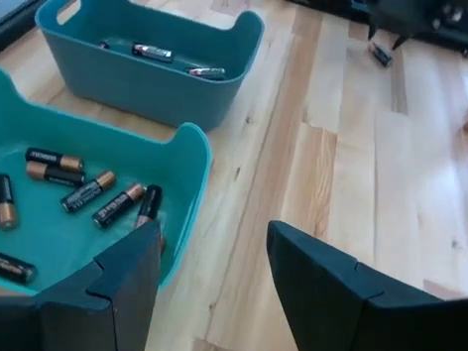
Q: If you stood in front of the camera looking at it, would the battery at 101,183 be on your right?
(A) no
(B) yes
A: B
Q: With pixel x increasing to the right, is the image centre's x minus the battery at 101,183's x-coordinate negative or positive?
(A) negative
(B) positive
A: B
